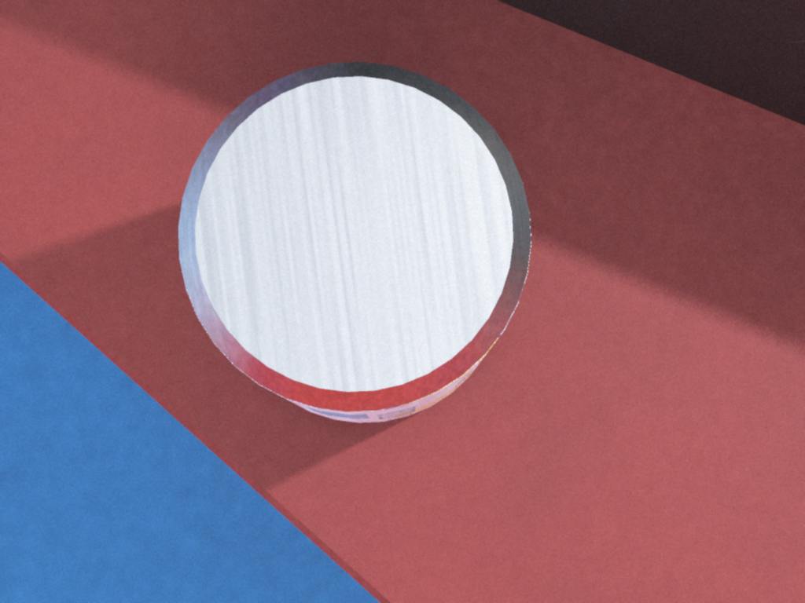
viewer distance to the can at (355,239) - 37 cm
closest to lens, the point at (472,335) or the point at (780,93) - The point at (472,335)
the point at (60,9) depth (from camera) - 49 cm
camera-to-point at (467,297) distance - 37 cm
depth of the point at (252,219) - 37 cm
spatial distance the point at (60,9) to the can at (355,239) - 16 cm
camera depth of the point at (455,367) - 37 cm
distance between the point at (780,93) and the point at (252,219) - 16 cm
